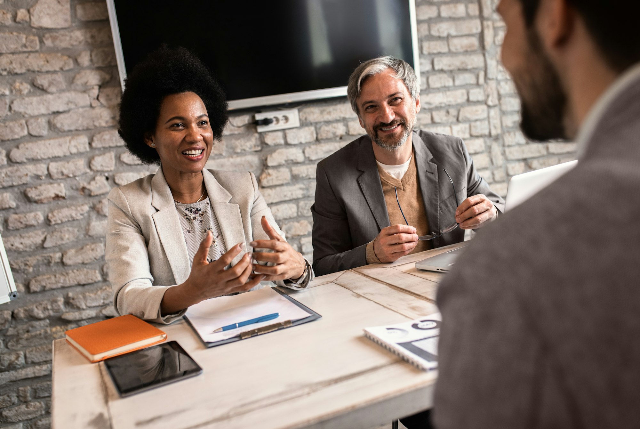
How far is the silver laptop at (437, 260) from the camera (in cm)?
158.2
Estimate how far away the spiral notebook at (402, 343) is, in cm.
103.5
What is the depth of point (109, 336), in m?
1.23
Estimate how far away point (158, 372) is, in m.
1.04
